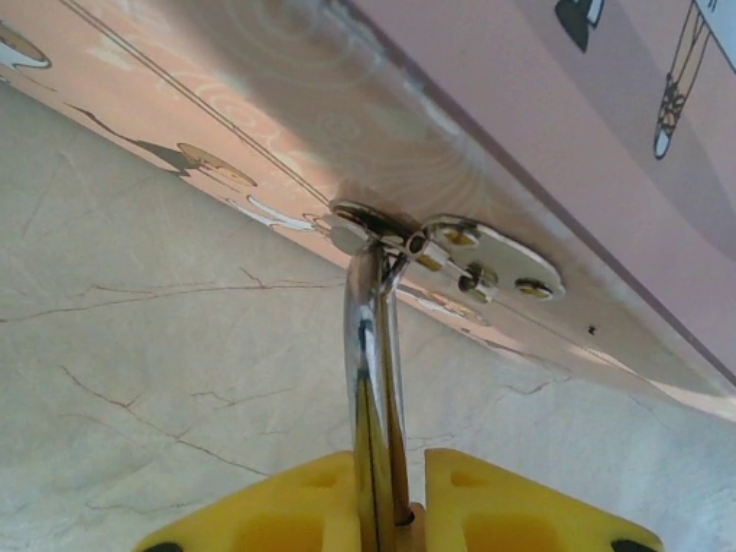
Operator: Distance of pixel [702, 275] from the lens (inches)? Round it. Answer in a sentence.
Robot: Pixel [702, 275] sits 3 in from the camera.
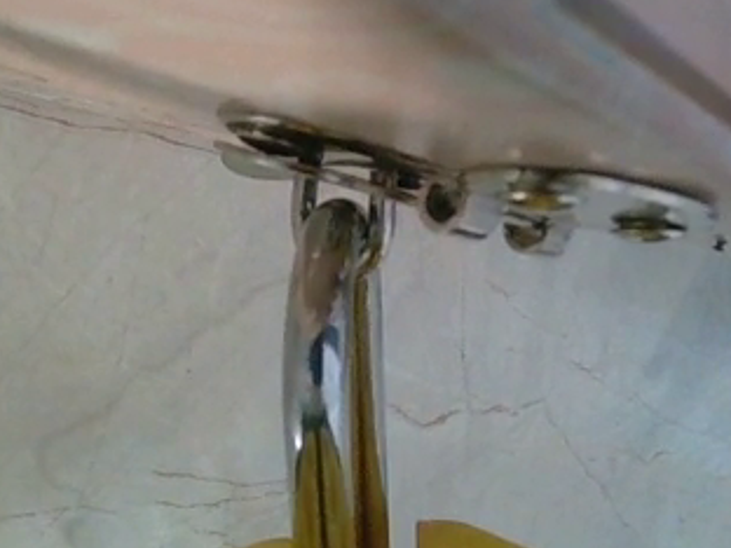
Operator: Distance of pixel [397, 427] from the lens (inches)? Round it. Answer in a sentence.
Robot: Pixel [397, 427] sits 7 in from the camera.
